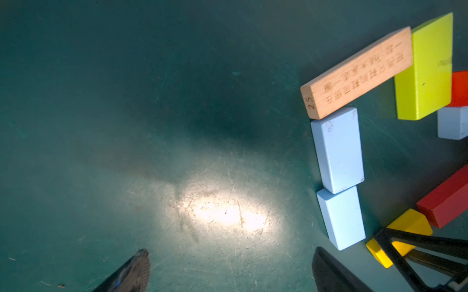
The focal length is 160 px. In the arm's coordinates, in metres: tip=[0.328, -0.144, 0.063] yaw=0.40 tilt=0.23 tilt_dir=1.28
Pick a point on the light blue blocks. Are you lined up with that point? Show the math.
Light blue blocks: at (337, 149)
Going straight down, the gripper lands at: (224, 197)
Offset right in the picture: about 0.088 m
Offset up in the picture: about 0.040 m
Picture right, in the arm's axes = (cos(yaw), sin(yaw)) = (cos(0.40), sin(0.40)) = (0.921, 0.389)
Picture up, in the arm's axes = (-sin(yaw), cos(yaw)) = (-0.389, 0.921)
Move = offset right * picture right + offset up * picture up = 0.088 * (0.921, 0.389) + 0.040 * (-0.389, 0.921) = (0.065, 0.071) m
New position = tip + move = (0.328, -0.144) + (0.065, 0.071) = (0.393, -0.073) m
Length of the move = sqrt(0.065^2 + 0.071^2) = 0.096 m
Lined up (within 0.02 m)? 0.096 >= 0.02, so no
